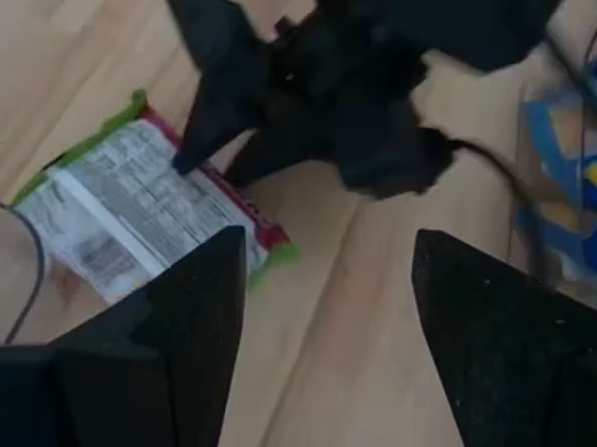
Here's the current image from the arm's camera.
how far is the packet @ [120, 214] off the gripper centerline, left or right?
Probably 10.2 centimetres to the left.
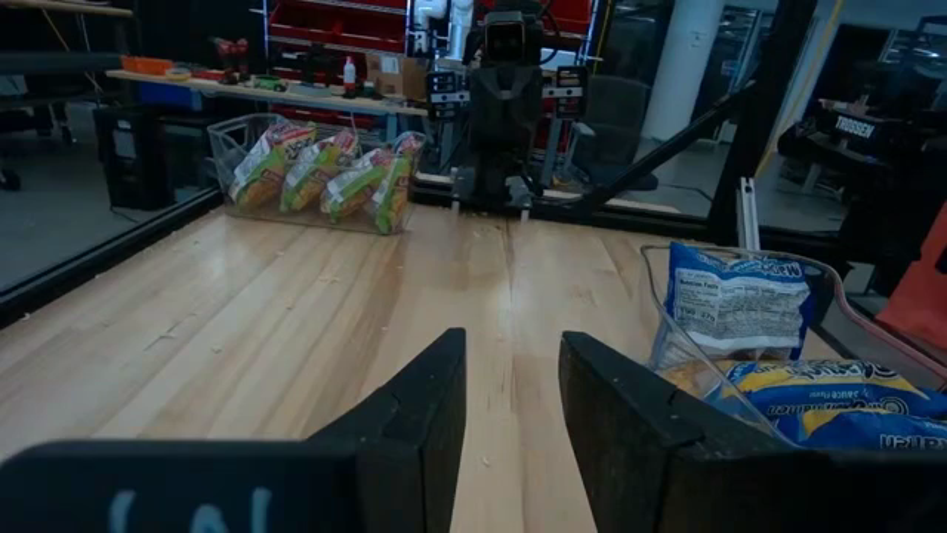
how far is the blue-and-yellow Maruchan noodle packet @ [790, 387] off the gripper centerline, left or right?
Probably 17.8 centimetres to the right.
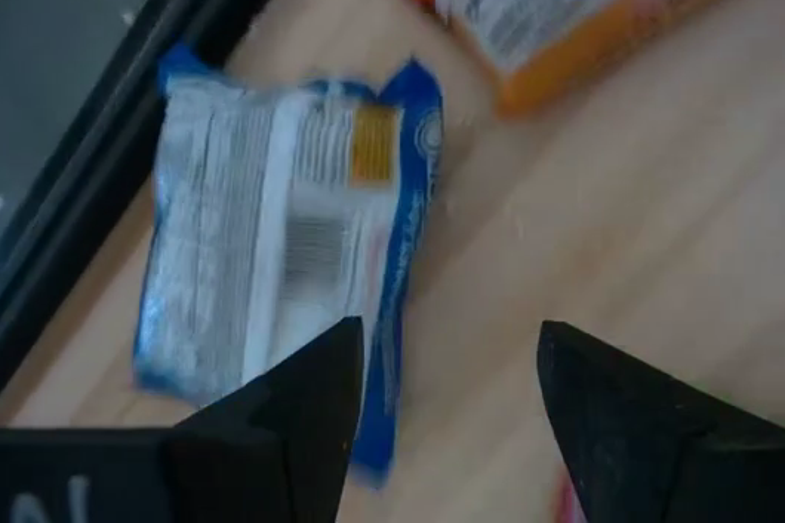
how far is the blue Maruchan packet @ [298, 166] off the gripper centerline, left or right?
Probably 4.4 centimetres to the left.
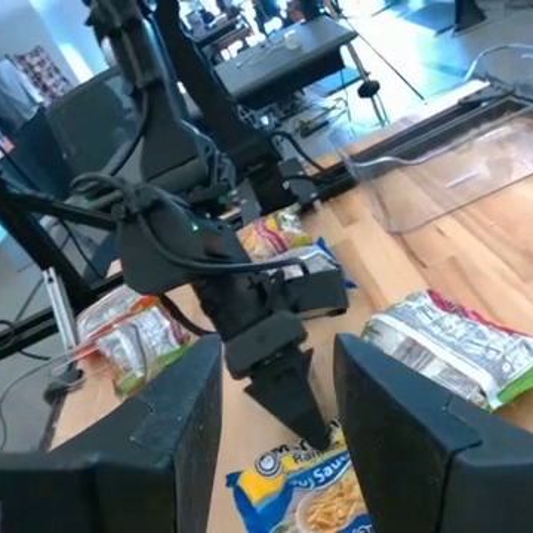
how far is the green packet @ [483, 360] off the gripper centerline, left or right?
Probably 16.8 centimetres to the right.
